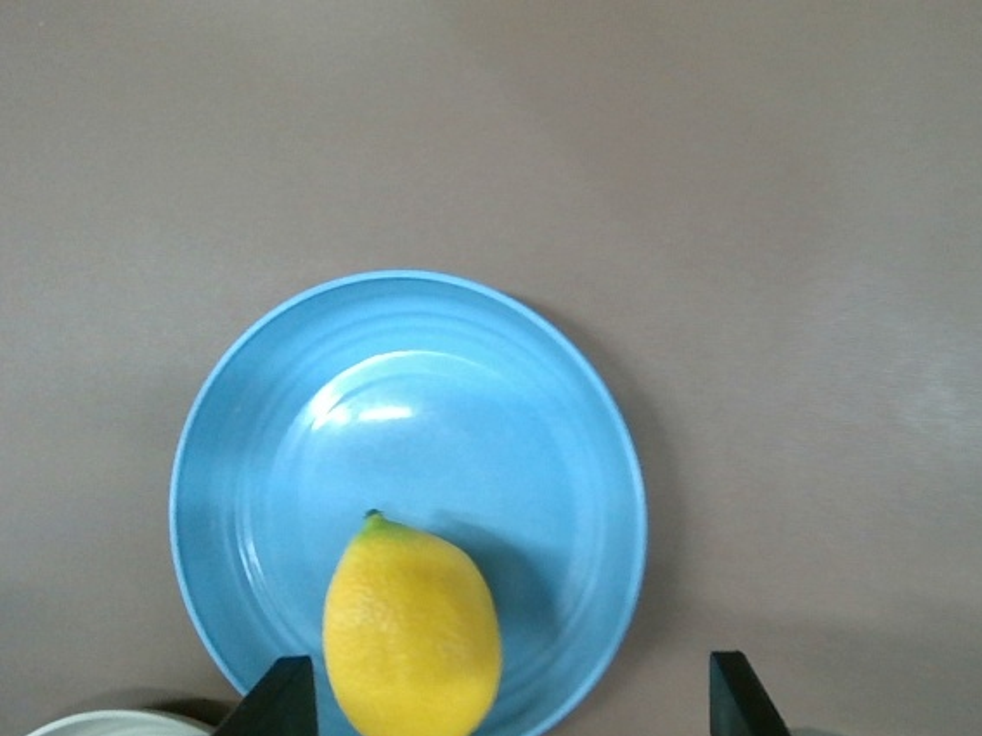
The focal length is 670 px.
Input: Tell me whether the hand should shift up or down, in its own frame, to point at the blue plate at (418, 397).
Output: You'd move up.
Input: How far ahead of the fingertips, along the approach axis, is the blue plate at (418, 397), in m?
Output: Looks like 0.124 m.
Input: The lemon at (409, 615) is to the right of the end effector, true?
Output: no
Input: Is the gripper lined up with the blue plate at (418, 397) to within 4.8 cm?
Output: no
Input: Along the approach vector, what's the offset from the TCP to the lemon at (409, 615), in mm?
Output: About 54 mm along the axis.
